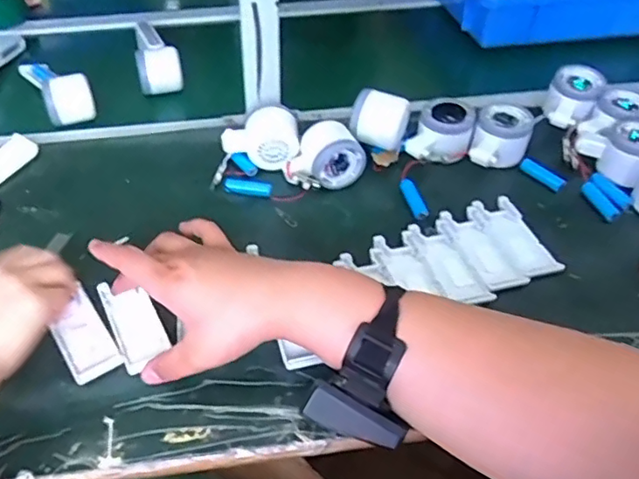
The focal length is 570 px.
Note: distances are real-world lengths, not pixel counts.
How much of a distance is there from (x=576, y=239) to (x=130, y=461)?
454 mm

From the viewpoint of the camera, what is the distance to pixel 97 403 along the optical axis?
1.412ft

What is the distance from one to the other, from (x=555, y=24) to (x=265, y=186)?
0.506 metres

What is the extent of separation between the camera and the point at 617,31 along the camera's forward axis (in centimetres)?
84.7

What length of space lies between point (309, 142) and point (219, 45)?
1.178ft

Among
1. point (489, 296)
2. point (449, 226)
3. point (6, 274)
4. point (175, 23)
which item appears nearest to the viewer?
point (6, 274)

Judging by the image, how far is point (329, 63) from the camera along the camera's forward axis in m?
0.980

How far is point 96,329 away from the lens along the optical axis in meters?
0.478

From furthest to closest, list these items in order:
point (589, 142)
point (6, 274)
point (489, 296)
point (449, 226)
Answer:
point (589, 142), point (449, 226), point (489, 296), point (6, 274)

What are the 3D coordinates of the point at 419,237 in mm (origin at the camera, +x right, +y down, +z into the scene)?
(96, -2, 561)

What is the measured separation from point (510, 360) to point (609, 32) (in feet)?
2.172

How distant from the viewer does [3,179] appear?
0.610 m

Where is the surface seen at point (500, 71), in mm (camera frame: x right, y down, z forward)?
(274, -256, 888)

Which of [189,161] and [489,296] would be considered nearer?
[489,296]

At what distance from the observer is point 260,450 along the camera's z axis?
41.3cm

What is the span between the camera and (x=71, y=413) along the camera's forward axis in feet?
1.395

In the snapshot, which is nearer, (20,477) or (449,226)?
(20,477)

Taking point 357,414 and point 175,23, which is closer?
point 357,414

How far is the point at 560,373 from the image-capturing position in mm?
374

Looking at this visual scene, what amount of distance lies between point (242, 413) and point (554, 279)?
1.004 feet

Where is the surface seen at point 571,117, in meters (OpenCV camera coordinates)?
(0.294, -0.143, 0.689)

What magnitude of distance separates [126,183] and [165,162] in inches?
1.96

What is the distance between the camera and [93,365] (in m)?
0.447
